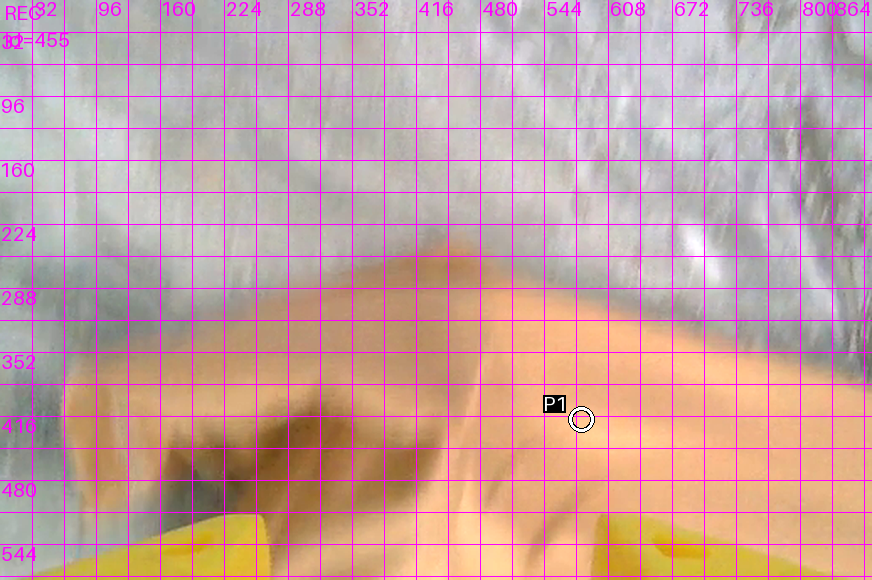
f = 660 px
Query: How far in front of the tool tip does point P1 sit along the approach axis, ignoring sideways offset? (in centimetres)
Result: 11.8
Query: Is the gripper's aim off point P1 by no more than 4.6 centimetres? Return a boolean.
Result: False
